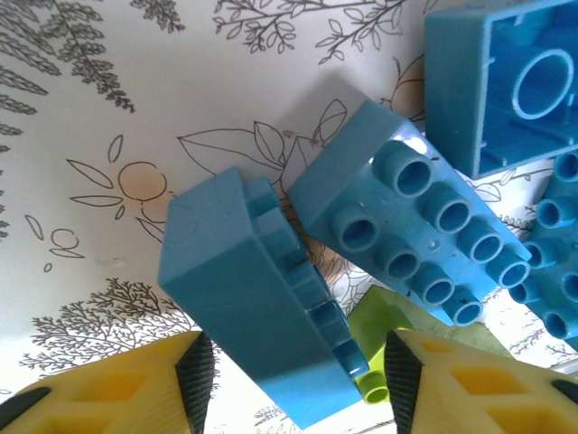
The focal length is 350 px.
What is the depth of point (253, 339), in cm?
7.2
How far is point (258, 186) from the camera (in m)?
0.079
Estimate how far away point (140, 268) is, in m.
0.094
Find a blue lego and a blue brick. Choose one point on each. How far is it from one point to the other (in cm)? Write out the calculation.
Blue lego: at (380, 198), depth ≈ 7.7 cm
Blue brick: at (237, 270), depth ≈ 6.2 cm
Gap in the image plane ≈ 3.2 cm
Depth gap = 7.7 - 6.2 = 1.5 cm
Total distance = √(gap in the image plane² + depth gap²) = √(3.2² + 1.5²) = 3.5 cm
